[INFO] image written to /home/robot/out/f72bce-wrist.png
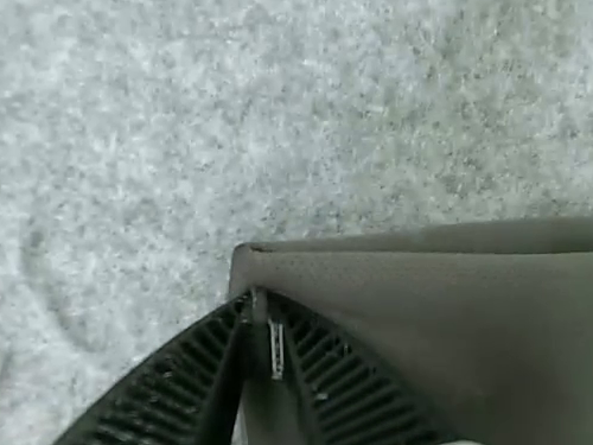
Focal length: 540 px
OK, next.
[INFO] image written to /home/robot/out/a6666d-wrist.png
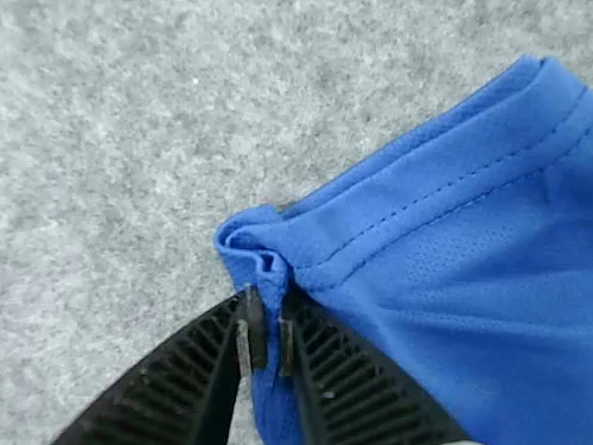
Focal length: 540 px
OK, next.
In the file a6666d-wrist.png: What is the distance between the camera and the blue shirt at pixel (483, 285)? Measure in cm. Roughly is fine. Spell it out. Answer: thirteen centimetres
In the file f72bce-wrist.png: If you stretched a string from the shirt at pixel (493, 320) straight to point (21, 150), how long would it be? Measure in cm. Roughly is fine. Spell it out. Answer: eleven centimetres
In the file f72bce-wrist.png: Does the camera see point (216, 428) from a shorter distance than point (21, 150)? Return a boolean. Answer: true
